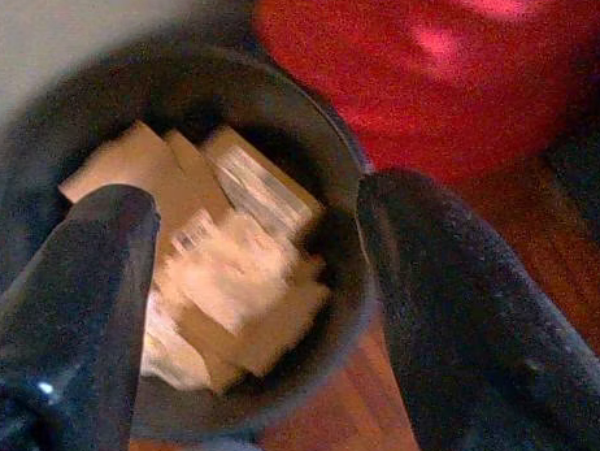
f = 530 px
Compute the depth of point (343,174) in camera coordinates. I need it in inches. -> 16.7 inches
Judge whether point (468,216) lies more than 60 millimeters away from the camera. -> yep
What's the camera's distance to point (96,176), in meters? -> 0.447 meters
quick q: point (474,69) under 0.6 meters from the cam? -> yep
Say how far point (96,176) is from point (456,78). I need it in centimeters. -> 29.9 centimeters
